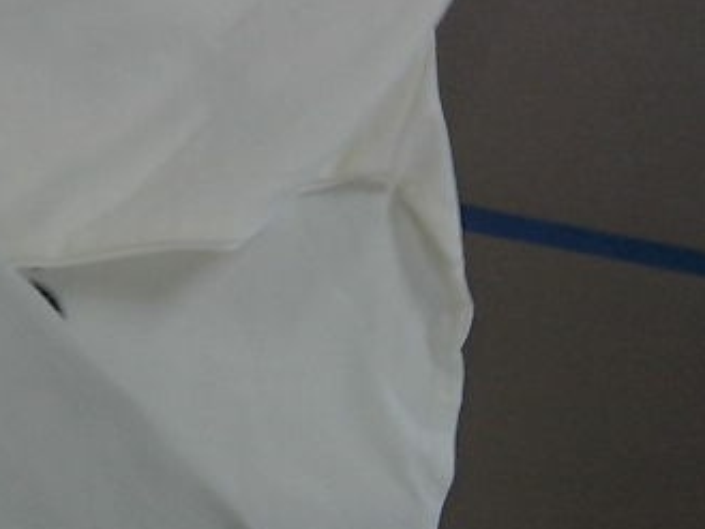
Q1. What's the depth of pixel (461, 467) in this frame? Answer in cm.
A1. 38.3 cm

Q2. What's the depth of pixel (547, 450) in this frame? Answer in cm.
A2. 40.1 cm

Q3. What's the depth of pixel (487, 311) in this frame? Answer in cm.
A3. 38.7 cm

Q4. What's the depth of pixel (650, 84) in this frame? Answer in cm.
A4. 42.4 cm

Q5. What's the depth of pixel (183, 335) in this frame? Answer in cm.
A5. 32.5 cm

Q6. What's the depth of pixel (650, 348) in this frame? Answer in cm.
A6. 42.5 cm

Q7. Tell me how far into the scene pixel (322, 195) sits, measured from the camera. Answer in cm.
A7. 34.8 cm

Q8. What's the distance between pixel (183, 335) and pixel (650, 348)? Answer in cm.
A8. 20.3 cm

